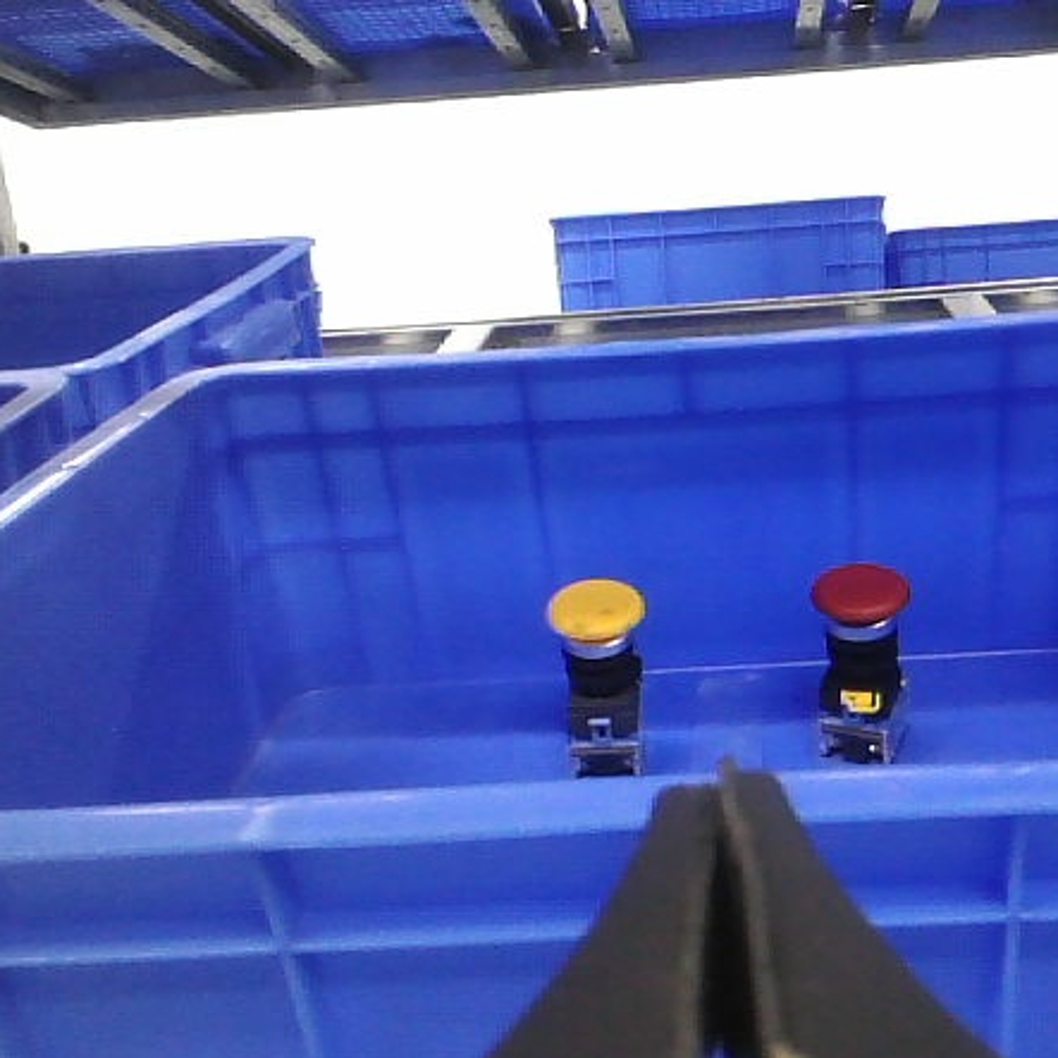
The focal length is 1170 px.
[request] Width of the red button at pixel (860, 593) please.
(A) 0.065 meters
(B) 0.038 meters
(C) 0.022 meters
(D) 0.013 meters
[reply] (B) 0.038 meters
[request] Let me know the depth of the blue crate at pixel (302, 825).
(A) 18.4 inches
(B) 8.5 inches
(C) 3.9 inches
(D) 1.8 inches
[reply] (B) 8.5 inches
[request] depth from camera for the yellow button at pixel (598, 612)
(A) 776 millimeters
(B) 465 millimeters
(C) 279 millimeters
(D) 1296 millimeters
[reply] (B) 465 millimeters
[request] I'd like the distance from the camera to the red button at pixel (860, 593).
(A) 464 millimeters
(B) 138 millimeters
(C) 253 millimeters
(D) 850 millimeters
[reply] (A) 464 millimeters
